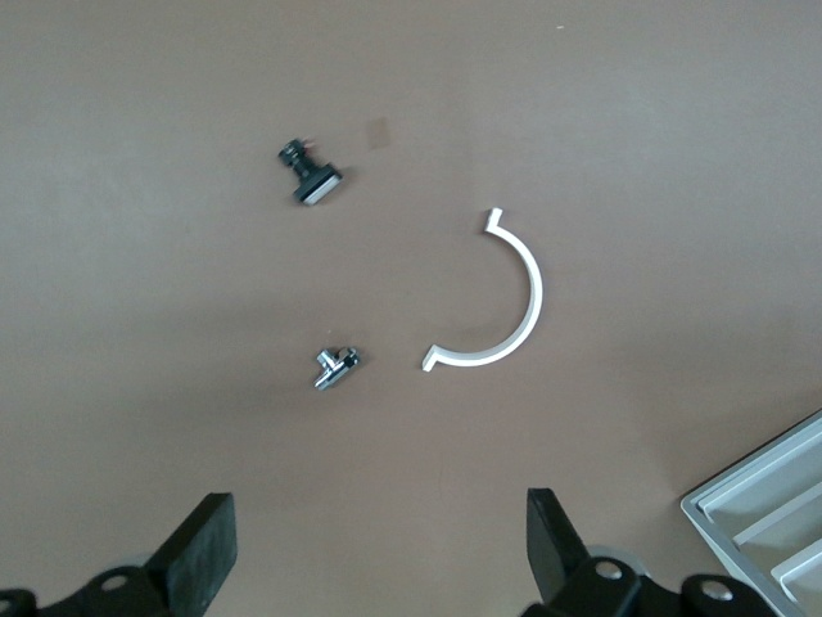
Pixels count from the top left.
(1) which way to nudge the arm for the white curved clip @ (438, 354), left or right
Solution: right
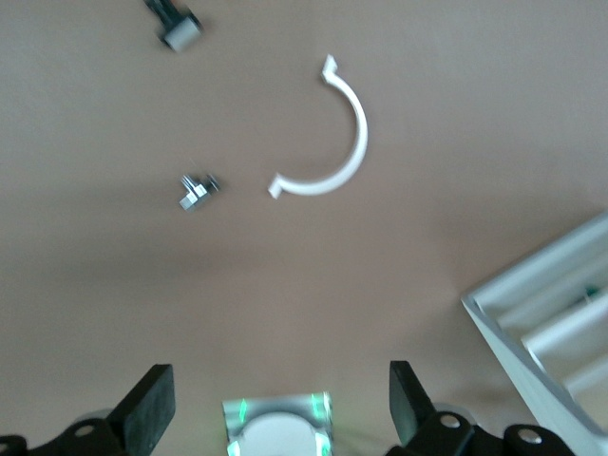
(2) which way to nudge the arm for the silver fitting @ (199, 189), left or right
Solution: left
